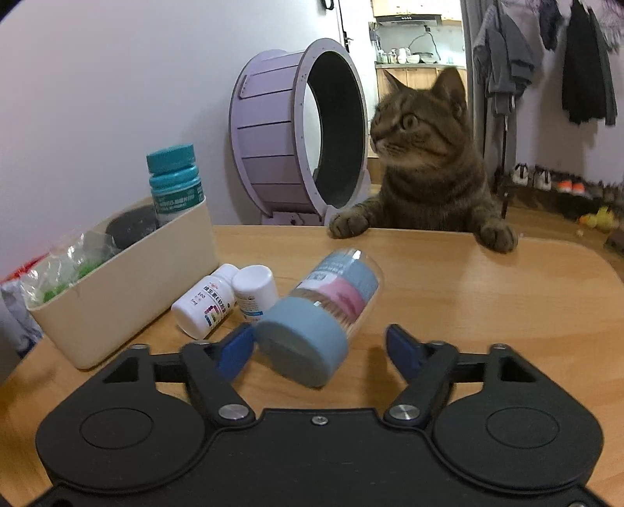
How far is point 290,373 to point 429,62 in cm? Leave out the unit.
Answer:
352
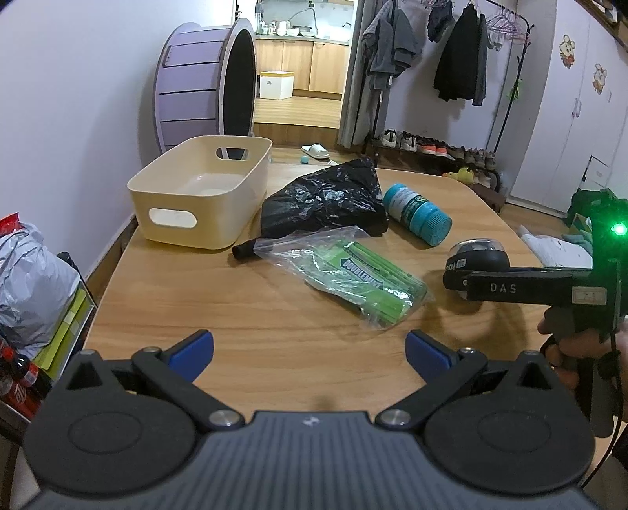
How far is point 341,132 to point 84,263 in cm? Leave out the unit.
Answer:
179
